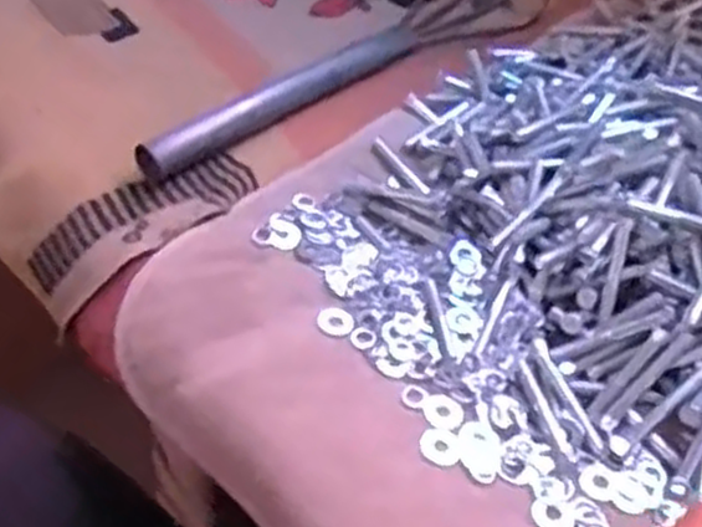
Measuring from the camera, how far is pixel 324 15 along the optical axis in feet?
2.091

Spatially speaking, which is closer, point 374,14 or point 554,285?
point 554,285

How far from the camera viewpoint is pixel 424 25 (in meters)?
0.626

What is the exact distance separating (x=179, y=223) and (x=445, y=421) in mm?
173

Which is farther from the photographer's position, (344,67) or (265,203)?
(344,67)

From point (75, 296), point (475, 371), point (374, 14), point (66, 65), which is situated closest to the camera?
point (475, 371)

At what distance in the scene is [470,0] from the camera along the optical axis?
65.4 cm

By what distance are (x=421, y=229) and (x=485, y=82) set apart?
0.118 m

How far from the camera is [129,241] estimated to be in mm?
471

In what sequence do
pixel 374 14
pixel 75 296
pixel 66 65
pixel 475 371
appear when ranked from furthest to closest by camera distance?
1. pixel 374 14
2. pixel 66 65
3. pixel 75 296
4. pixel 475 371

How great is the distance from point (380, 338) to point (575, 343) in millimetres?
90

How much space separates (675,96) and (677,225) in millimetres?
91

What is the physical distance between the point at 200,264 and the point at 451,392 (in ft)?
0.459

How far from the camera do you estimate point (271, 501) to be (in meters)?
0.391

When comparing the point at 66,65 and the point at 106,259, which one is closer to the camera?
the point at 106,259

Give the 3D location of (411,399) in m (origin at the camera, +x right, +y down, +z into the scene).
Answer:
(0.027, 0.062, 0.417)

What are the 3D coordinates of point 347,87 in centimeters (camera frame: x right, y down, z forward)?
(-0.2, -10.7, 56.8)

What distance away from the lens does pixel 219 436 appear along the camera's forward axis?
40.9 cm

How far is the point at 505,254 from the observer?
1.494ft

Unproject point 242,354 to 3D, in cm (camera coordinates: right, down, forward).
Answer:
(-5.0, 4.3, 42.9)

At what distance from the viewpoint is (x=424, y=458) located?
39.7 centimetres

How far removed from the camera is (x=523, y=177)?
469 mm

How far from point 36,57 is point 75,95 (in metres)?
0.041
